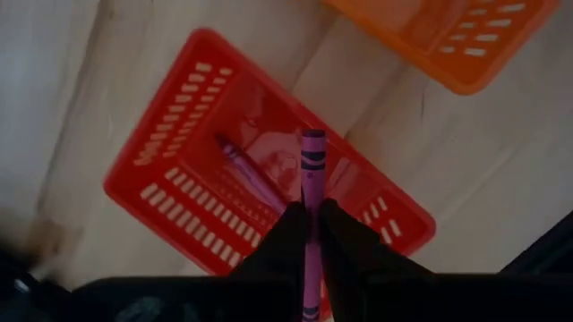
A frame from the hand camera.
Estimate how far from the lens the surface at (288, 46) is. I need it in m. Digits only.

0.182

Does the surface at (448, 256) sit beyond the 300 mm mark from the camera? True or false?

False

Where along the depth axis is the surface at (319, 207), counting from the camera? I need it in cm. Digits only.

9.8

